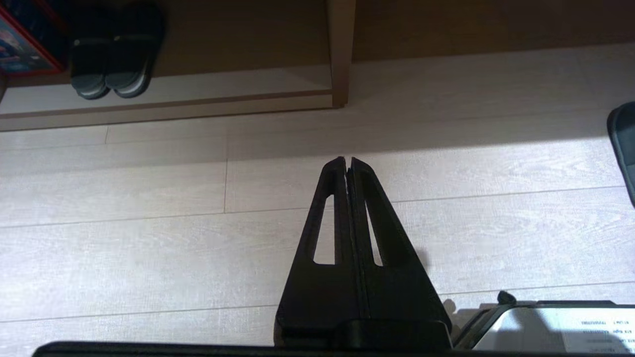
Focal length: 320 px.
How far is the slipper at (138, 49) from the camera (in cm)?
72.2
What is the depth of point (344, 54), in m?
0.63
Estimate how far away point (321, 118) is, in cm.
79.0
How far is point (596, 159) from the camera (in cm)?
72.5
